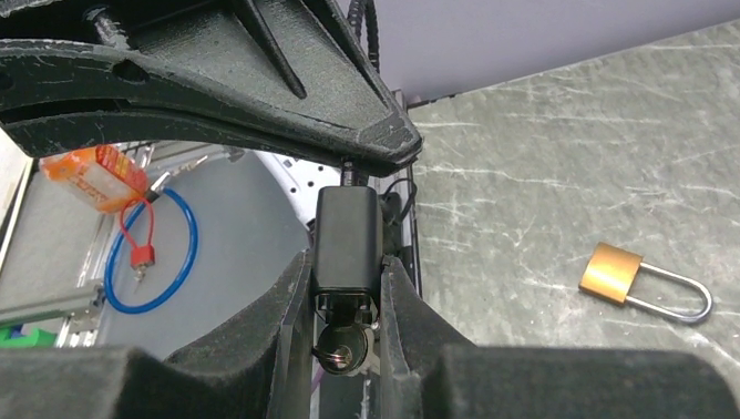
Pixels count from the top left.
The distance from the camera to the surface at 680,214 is 51.5 cm.
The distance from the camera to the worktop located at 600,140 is 59.6 cm.
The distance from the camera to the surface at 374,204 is 13.1 cm.
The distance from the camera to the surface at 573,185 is 57.7 cm.
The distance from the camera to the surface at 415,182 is 66.4 cm.
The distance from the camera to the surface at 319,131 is 13.7 cm.
